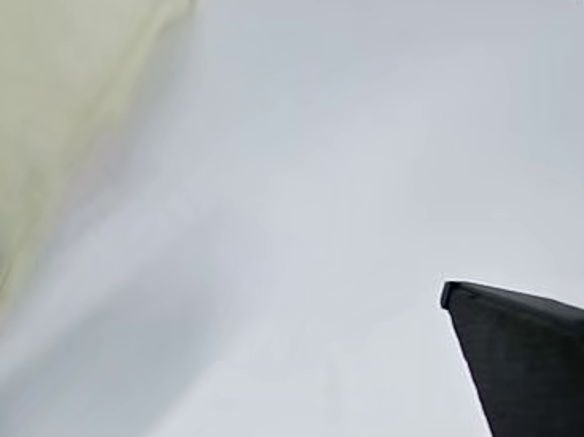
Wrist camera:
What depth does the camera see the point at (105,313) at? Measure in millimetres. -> Its depth is about 122 mm.
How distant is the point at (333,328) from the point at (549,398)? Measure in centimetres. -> Best guess: 10.1 cm.
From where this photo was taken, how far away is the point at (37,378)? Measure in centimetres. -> Estimated at 10.7 cm.
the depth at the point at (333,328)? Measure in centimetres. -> 17.1 cm from the camera.
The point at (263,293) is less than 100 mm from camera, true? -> no
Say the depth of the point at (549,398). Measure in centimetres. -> Roughly 7.4 cm from the viewpoint.
